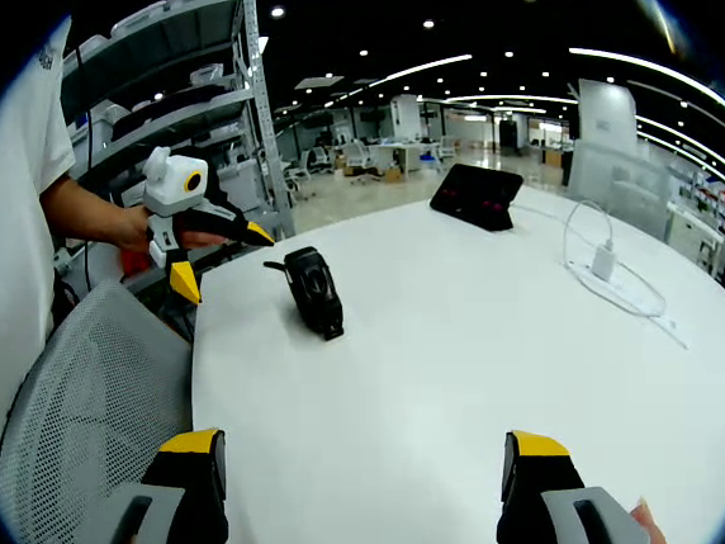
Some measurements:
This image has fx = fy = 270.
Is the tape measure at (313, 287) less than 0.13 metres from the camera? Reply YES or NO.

NO.

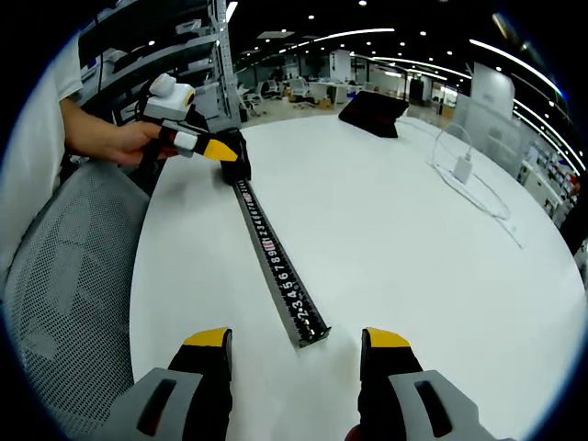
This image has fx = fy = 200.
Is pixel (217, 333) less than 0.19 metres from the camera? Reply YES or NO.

YES.

